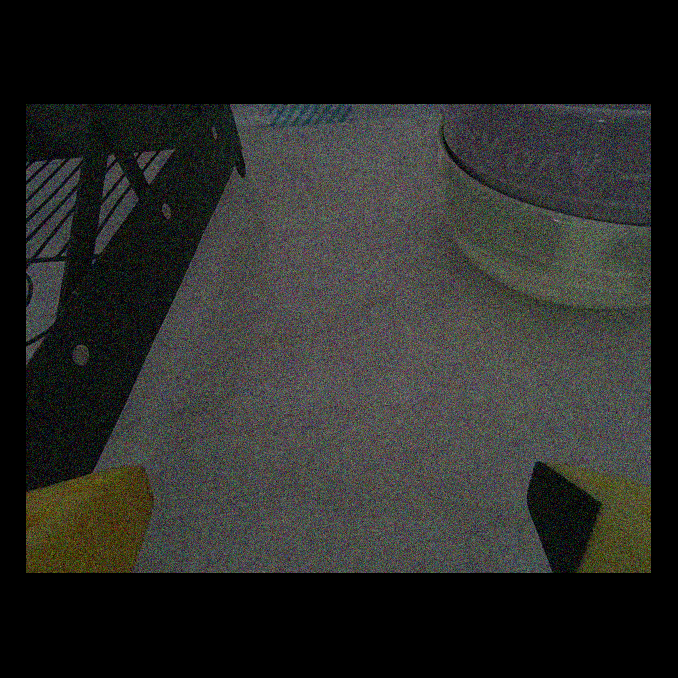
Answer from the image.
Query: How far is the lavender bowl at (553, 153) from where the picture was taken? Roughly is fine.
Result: 13 cm
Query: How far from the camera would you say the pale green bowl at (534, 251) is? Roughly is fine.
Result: 16 cm
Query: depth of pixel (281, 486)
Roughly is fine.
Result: 16 cm
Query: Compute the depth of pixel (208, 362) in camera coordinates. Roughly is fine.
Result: 21 cm
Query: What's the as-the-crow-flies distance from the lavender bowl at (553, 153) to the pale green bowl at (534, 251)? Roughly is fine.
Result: 4 cm
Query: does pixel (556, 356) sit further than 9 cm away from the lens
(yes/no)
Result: yes
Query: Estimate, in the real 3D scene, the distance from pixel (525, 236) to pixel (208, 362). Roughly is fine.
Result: 16 cm
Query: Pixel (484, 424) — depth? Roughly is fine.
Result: 17 cm
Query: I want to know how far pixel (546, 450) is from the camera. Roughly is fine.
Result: 16 cm
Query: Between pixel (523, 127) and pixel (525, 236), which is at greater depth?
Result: pixel (525, 236)
